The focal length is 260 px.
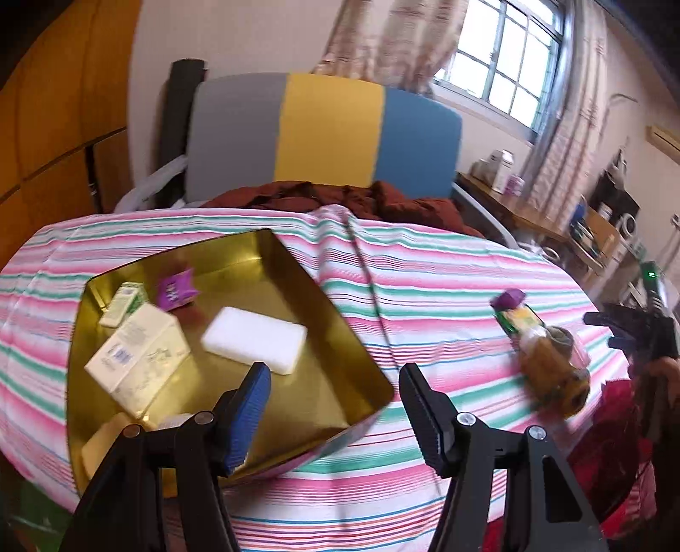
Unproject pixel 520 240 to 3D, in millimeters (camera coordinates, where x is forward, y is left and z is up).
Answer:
(1013, -906, 271)

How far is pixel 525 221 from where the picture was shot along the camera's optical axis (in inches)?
34.28

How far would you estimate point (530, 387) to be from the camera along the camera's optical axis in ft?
0.906

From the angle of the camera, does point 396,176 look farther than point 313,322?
Yes

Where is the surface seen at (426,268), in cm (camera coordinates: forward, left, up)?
(43.9, -16.2, 5.0)

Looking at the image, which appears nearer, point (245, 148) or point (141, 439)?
point (141, 439)

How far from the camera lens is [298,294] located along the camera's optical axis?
31.3 centimetres

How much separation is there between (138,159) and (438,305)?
159.0 centimetres

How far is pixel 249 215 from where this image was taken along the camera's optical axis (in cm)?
47.4

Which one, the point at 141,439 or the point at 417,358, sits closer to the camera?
the point at 141,439

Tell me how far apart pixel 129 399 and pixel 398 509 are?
0.246m

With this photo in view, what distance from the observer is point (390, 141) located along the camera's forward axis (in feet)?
2.884

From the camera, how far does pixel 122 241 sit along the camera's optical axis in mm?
369

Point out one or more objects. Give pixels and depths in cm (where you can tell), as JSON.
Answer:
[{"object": "white block", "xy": [254, 339], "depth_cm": 24.7}, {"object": "small green-white box", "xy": [121, 304], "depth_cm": 23.4}, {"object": "purple packet", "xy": [175, 290], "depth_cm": 26.9}, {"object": "cream box", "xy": [138, 359], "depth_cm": 17.0}, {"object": "dark red cloth", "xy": [340, 199]}, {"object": "gold tray", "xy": [340, 331], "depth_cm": 24.9}]

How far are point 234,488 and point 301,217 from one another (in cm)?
46.6

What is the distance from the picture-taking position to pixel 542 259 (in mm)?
627

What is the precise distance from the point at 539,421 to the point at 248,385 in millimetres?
357

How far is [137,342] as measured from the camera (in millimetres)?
181
